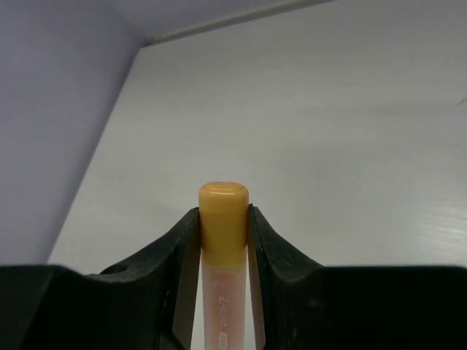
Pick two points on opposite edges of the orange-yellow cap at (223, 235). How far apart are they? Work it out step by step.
Physical size: about 4.2 cm
Edges: (223, 182), (223, 265)
Apparent size = 265 - 182 = 83 px
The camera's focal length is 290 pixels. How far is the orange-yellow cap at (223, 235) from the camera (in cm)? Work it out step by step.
Depth = focal length * physical size / apparent size = 290 * 4.2 / 83 = 14.7 cm
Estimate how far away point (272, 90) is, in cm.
44.4
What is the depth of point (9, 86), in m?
0.508
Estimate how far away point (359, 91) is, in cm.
36.6
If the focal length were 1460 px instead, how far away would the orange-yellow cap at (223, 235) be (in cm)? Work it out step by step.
Depth = focal length * physical size / apparent size = 1460 * 4.2 / 83 = 73.9 cm
